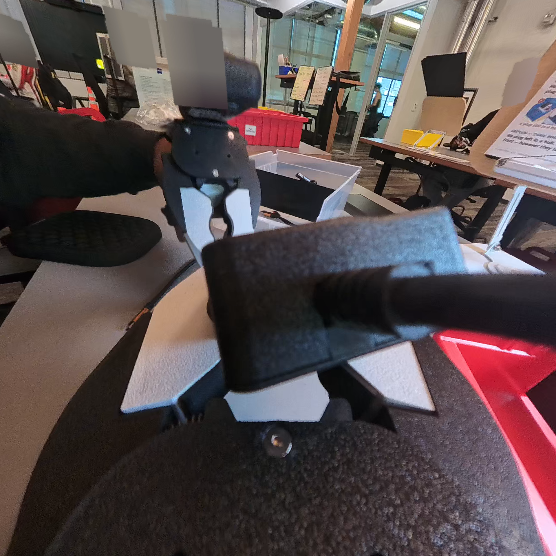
camera-nearest of the surface at (78, 14) and the surface at (528, 218) - The surface at (528, 218).
the surface at (135, 297) depth from viewpoint - 0.3 m.
the surface at (553, 16) depth from viewpoint - 2.9 m.
range the surface at (433, 143) to the surface at (528, 218) - 0.9 m.
range to the surface at (283, 63) - 3.4 m.
viewer distance to the surface at (433, 143) - 1.9 m.
the surface at (421, 145) depth estimate - 1.9 m.
